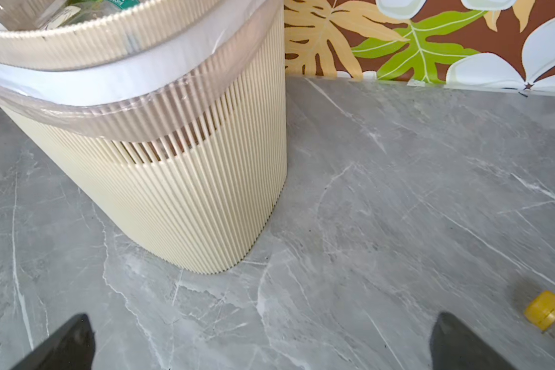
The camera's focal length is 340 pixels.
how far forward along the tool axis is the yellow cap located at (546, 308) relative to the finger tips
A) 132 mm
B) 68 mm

A

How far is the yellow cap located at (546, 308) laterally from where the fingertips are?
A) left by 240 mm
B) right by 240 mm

B

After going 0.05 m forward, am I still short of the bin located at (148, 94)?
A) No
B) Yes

B

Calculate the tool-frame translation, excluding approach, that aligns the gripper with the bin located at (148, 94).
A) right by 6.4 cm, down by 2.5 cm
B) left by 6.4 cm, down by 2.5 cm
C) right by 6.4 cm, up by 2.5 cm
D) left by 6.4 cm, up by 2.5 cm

D

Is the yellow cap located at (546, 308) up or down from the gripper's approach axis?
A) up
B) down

B

